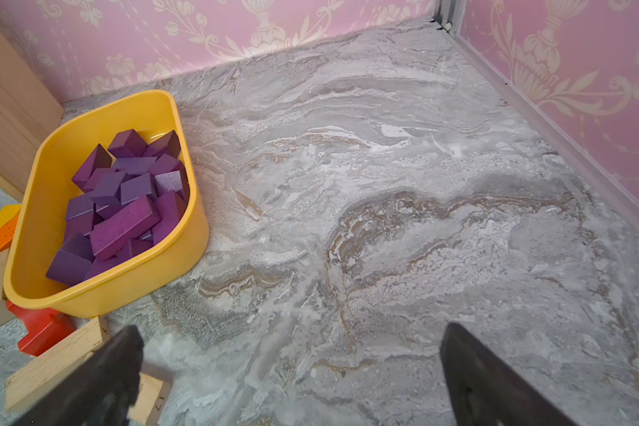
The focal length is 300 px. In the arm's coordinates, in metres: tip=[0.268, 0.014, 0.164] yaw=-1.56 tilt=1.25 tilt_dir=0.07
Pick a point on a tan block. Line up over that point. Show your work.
Tan block: pixel (54, 367)
Where the gripper would land: (328, 421)
Offset right in the image: about -0.213 m
Offset up in the image: about 0.032 m
Image right, in the arm's axes = (cos(yaw), sin(yaw)) = (cos(-1.56), sin(-1.56)) = (0.011, -1.000)
Image up, in the arm's axes = (-sin(yaw), cos(yaw)) = (1.000, 0.011)
Move = offset right * image right + offset up * image up = -0.213 * (0.011, -1.000) + 0.032 * (1.000, 0.011) = (0.030, 0.213) m
Goal = tip + move = (0.268, 0.014) + (0.030, 0.213) = (0.298, 0.227) m
Distance to move = sqrt(0.030^2 + 0.213^2) = 0.215 m
Lined up before the move (within 0.02 m)? 0.215 >= 0.02, so no
